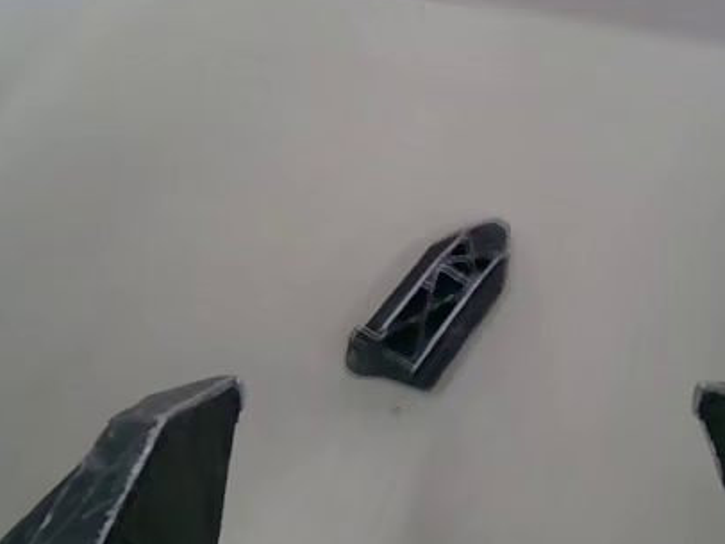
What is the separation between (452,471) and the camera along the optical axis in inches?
7.50

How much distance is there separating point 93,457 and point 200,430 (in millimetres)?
17

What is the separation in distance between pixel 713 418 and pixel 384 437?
118 mm

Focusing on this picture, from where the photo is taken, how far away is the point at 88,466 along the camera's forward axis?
2.73 inches

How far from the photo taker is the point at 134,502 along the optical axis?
0.218 ft

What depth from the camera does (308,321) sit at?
22.4 centimetres

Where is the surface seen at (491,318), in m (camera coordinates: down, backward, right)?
(0.015, -0.221, 0.042)

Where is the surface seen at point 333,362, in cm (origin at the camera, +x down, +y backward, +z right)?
(2.8, -21.5, -0.8)

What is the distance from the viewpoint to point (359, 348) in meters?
0.20

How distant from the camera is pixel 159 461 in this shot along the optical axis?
7.2 centimetres

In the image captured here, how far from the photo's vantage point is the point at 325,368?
214 mm

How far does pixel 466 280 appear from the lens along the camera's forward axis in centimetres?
20.9

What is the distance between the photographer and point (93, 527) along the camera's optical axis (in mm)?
62

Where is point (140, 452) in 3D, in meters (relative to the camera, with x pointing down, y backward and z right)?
(0.018, -0.070, -0.022)

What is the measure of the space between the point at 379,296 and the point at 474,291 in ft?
0.11
